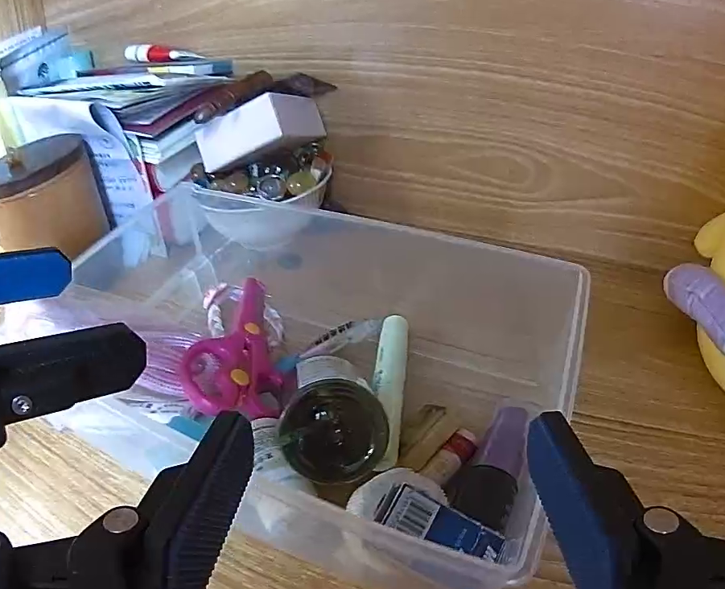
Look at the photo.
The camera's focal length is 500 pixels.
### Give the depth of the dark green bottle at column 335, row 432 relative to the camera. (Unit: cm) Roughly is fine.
18 cm.

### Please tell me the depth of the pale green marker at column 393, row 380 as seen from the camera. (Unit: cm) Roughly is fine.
25 cm.

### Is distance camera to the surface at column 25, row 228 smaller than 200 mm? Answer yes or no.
No.

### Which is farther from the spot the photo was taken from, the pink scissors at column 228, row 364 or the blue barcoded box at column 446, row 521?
The pink scissors.

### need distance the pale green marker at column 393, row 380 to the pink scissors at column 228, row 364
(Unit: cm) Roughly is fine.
8 cm.

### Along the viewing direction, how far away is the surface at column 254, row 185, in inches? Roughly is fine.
14 in.

